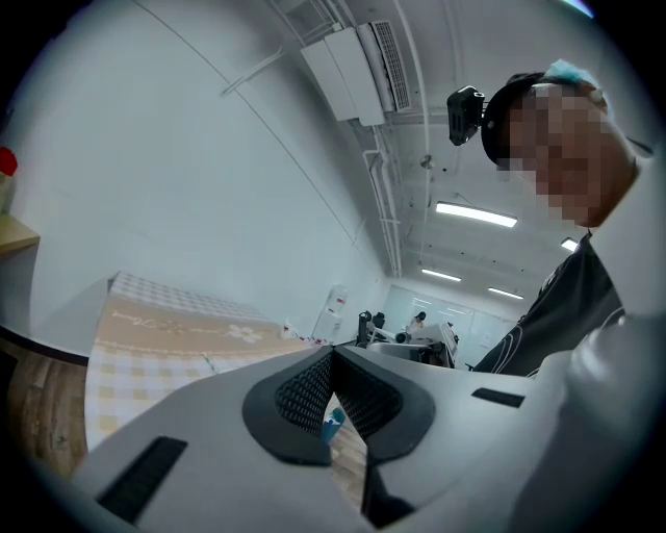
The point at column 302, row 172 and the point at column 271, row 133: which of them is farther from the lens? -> the point at column 302, row 172
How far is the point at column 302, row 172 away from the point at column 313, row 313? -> approximately 1.61 m
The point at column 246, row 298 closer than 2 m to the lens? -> yes
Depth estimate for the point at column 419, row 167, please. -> approximately 1.81 m
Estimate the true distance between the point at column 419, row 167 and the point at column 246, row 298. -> approximately 2.60 m
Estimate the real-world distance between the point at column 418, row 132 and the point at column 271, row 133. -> approximately 1.66 m
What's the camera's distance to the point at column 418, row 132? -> approximately 1.38 m
